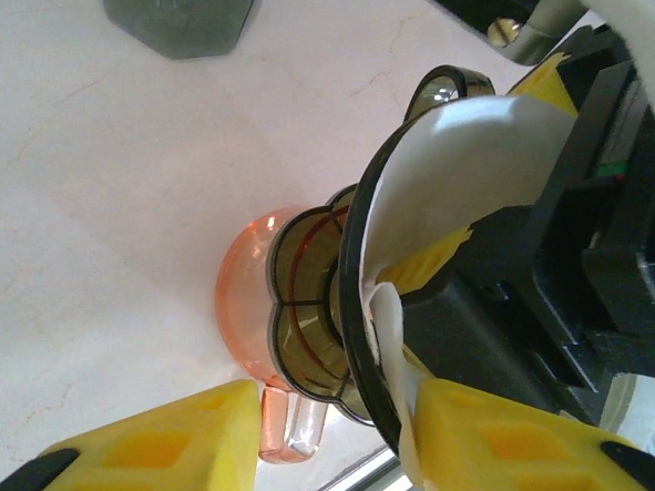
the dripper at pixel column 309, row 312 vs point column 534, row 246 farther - the dripper at pixel column 309, row 312
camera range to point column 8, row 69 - 0.216 m
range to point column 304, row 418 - 0.180 m
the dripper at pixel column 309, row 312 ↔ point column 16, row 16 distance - 0.217 m
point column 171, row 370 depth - 0.227 m
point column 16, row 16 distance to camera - 0.221 m
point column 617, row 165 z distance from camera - 0.087 m
